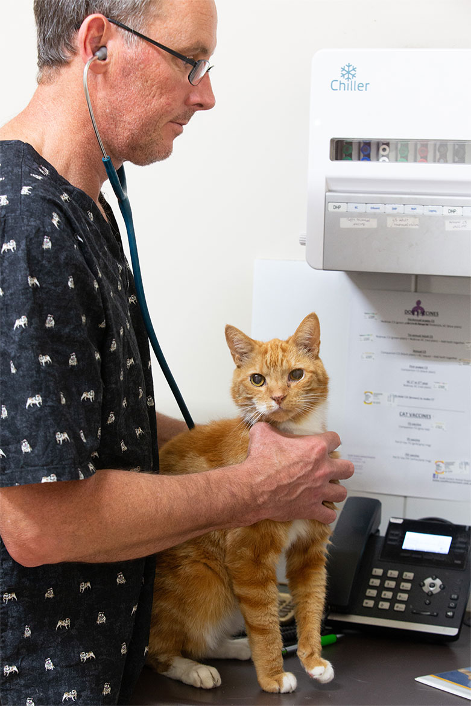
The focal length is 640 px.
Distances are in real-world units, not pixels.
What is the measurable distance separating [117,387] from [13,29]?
52.1 inches

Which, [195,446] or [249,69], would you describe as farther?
[249,69]

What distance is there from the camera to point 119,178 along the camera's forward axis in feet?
3.63

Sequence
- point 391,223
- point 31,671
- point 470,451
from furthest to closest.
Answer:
point 470,451 → point 391,223 → point 31,671

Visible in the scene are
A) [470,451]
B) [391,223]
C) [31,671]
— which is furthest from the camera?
[470,451]

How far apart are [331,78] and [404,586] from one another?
98 cm

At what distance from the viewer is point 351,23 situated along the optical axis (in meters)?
1.50

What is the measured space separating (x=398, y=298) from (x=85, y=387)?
1.00 metres

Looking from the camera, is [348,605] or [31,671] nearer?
[31,671]

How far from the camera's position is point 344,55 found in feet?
3.90

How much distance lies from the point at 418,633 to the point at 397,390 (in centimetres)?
57

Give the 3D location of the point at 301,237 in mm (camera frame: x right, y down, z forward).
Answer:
(146, -254, 1400)

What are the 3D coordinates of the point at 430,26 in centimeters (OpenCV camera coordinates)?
(45, -75, 146)

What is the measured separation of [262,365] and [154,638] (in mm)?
517

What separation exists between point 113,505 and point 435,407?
3.22ft

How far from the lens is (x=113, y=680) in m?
0.90

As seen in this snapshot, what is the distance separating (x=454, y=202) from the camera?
1162 millimetres

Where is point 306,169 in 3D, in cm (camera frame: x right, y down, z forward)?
(18, -45, 158)

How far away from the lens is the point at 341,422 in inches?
62.5

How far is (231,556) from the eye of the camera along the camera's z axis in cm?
109

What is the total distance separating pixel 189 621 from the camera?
1.10 m

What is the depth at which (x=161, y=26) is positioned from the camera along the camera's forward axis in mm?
890
